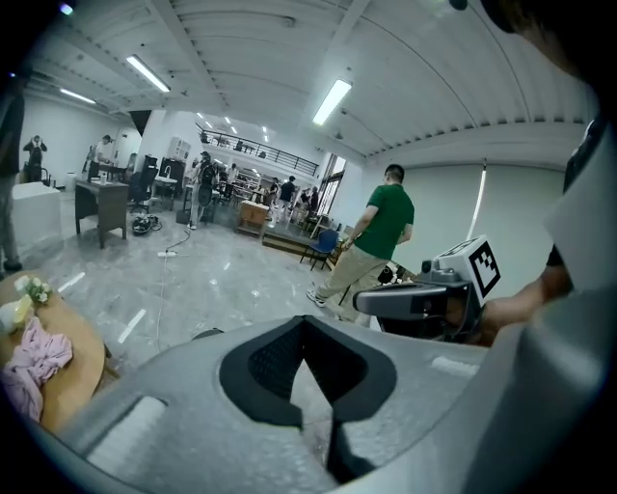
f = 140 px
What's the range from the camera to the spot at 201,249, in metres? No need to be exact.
1.96 metres
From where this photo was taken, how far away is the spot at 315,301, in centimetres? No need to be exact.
179 centimetres
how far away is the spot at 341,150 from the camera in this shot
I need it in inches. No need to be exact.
130 inches
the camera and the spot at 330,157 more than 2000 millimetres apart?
yes
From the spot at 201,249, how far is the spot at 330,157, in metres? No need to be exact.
4.67 metres
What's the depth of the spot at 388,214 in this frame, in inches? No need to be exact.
44 inches
